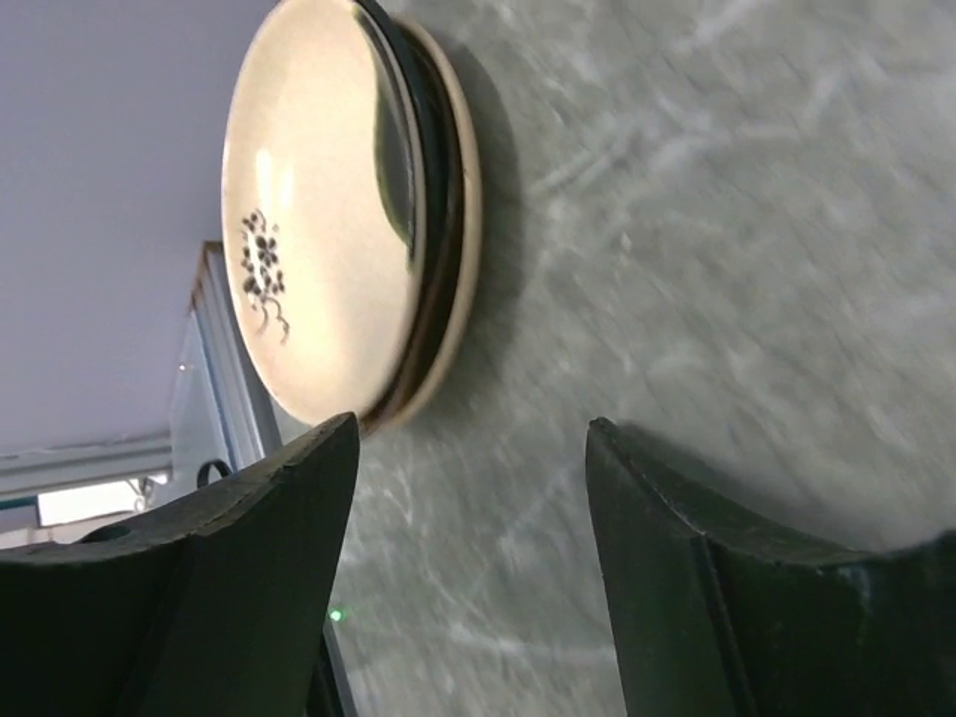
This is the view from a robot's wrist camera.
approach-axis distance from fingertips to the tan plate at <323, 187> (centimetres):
11
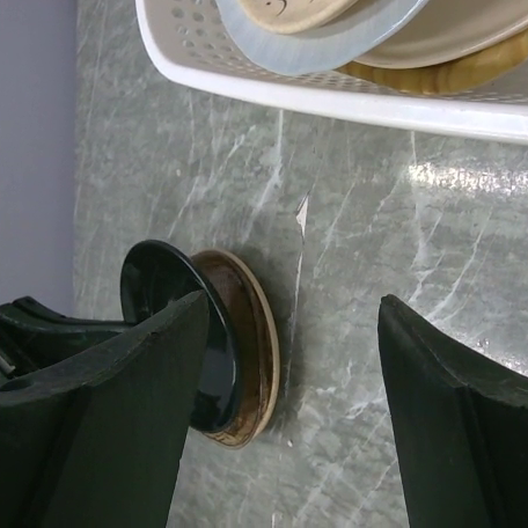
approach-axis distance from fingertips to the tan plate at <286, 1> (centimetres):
9
